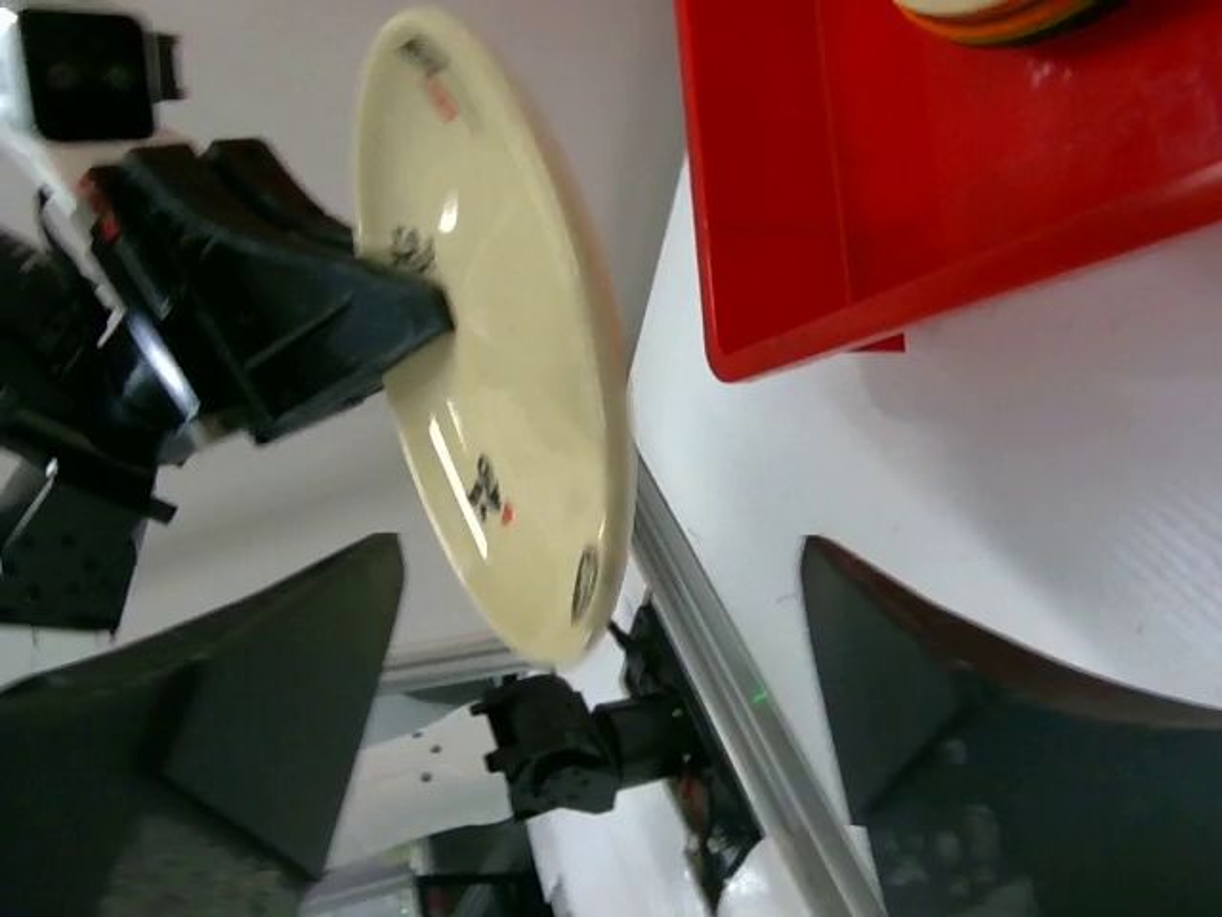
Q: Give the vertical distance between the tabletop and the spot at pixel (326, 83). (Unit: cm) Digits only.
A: 23.1
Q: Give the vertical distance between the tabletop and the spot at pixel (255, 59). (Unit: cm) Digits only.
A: 27.3
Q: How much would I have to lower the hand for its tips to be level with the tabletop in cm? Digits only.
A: 20.0
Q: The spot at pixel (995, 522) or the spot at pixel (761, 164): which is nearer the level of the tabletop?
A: spot at pixel (995, 522)
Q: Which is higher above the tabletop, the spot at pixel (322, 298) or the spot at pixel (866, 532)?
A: spot at pixel (322, 298)
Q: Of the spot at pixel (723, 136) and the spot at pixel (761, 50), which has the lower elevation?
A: spot at pixel (761, 50)
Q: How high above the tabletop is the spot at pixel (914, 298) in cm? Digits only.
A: 7.8
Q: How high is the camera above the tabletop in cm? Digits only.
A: 25.1
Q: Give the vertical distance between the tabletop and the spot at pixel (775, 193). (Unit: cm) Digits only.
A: 4.0
